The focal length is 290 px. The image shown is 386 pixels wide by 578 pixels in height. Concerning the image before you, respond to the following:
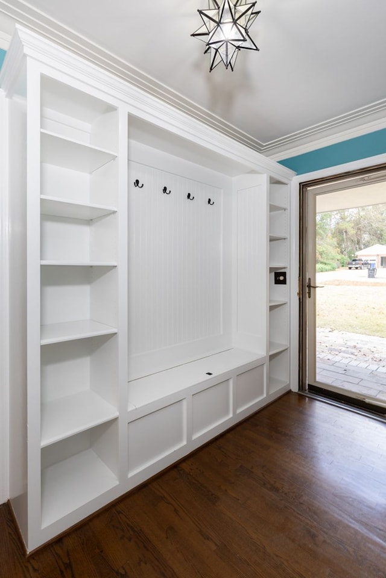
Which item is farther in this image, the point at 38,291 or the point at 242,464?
the point at 242,464

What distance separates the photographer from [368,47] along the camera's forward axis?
179cm

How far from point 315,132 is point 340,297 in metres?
1.67

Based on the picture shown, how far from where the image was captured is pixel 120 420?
1.69 m

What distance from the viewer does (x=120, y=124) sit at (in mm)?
1670

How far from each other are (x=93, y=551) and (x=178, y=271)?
1.85 meters

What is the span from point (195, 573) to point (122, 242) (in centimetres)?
166

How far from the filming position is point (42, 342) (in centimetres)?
141

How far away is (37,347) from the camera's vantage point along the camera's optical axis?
1371 millimetres

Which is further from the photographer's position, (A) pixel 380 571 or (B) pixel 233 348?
(B) pixel 233 348

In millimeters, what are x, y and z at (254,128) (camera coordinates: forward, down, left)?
(2760, -1540, -586)

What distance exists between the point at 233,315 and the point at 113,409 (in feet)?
5.56

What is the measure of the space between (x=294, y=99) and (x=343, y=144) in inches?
32.8

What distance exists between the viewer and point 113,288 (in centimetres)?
171

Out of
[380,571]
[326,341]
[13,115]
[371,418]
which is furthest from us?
[326,341]

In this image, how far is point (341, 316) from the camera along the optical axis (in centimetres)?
304

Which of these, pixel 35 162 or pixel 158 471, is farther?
pixel 158 471

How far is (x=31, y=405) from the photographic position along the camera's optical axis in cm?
136

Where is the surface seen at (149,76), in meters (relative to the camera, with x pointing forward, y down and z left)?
(2.05, -1.52, 0.31)

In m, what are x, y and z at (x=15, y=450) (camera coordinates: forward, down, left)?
(1.59, 0.89, 0.98)

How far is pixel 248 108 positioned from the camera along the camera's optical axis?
2412 millimetres

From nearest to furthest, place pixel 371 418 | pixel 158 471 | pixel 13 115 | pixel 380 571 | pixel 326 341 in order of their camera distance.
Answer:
pixel 380 571, pixel 13 115, pixel 158 471, pixel 371 418, pixel 326 341

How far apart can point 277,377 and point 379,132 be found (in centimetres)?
263
